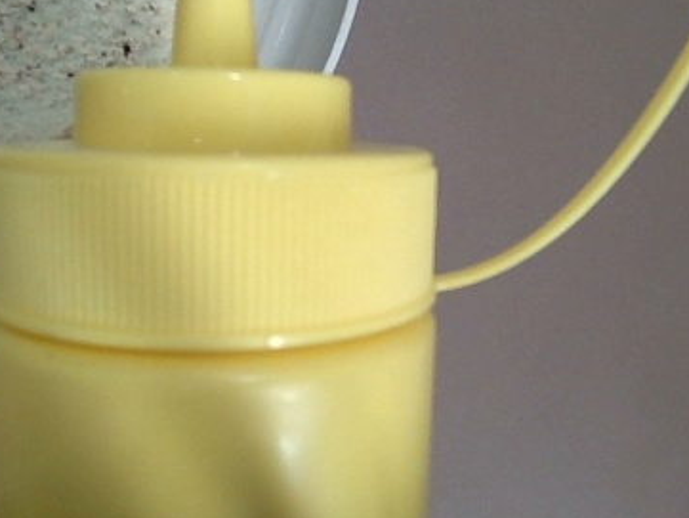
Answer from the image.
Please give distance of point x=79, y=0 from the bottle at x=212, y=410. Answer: roughly 13.5 cm
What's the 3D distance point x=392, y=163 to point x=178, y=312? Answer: About 2.8 cm, straight-line.
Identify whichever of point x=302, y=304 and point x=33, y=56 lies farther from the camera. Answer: I'd go with point x=33, y=56.
